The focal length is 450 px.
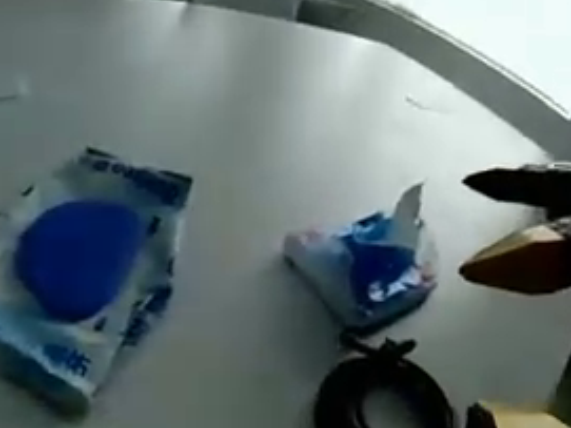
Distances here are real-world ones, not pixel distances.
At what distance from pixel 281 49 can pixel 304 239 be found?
602 millimetres

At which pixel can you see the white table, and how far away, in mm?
(209,87), 587 mm

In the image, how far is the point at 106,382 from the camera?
0.227m

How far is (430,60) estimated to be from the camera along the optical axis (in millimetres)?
2335

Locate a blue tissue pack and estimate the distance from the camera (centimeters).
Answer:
[363, 266], 34.5 centimeters

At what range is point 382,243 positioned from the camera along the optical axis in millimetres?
356

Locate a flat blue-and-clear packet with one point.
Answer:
(72,273)

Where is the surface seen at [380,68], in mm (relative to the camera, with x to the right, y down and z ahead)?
(228, -338, 1000)

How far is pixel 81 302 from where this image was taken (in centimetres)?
24.8

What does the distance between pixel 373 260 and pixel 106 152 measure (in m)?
0.238

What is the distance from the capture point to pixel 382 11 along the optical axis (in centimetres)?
248.8

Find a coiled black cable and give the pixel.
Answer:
[384, 420]

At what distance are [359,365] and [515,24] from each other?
2289mm

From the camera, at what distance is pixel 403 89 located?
906mm

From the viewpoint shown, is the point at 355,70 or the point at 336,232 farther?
the point at 355,70

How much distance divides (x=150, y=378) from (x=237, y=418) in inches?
2.18

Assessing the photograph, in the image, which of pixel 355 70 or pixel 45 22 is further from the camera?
pixel 355 70

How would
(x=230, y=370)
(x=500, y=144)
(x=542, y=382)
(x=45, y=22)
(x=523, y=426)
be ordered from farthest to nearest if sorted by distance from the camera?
(x=500, y=144) > (x=45, y=22) > (x=542, y=382) > (x=230, y=370) > (x=523, y=426)

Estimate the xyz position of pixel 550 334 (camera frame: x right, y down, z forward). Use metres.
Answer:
(0.284, 0.126, 0.403)

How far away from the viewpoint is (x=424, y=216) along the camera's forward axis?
1.627ft

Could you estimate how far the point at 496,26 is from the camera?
2035mm
